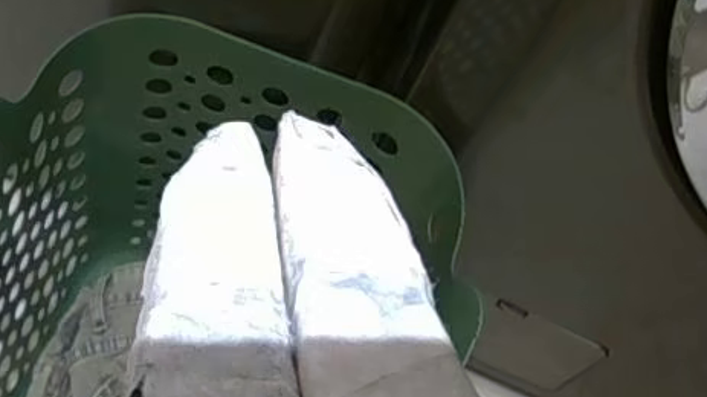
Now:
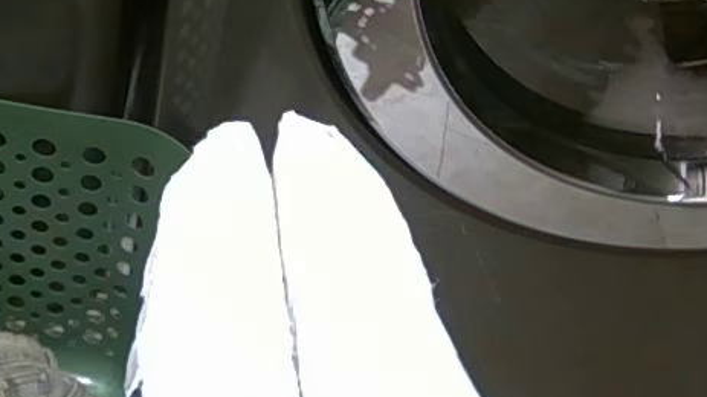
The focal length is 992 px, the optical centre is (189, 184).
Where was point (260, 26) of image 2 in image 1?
[585, 33]
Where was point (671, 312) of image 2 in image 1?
out of view
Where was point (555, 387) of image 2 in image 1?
out of view
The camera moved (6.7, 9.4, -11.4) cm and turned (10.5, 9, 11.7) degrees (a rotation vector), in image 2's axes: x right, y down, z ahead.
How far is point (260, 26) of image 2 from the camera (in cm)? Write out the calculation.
In image 1: (585, 33)
Lens distortion: small
Without the rotation = (585, 33) rotated by (-10.5, -9, -11.7) degrees = (391, 161)
Disparity in y = 161 - 26 = 135 px
Pixels from centre = 161 - 184 = -23 px
Depth = (focal length * move down - pixels from centre * move ahead) / disparity = (992 * 9.4 - (-23) * (-11.4)) / 135 = (9324.8 - 262.2) / 135 = 9062.6 / 135 = 67.1 cm
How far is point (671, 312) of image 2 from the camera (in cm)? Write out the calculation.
In image 1: out of view, so can't triangulate
Depth by eye ~ 84.3 cm
